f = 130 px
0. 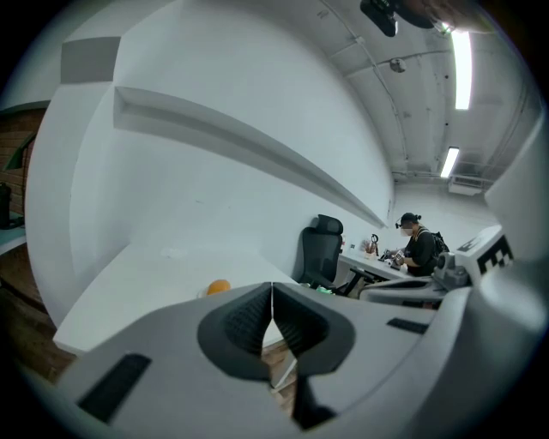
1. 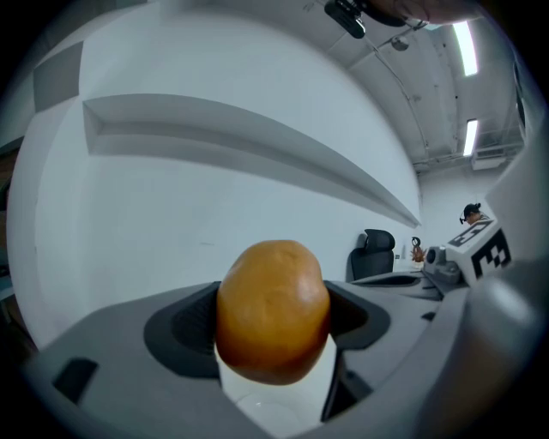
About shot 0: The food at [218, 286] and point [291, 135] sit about 847mm from each other.
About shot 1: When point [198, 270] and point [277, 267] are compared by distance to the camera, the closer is point [277, 267].
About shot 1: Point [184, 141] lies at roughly 376mm from the camera.
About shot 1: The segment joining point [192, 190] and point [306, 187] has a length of 497mm.
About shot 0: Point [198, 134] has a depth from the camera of 557mm.
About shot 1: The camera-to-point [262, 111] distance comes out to 350mm.
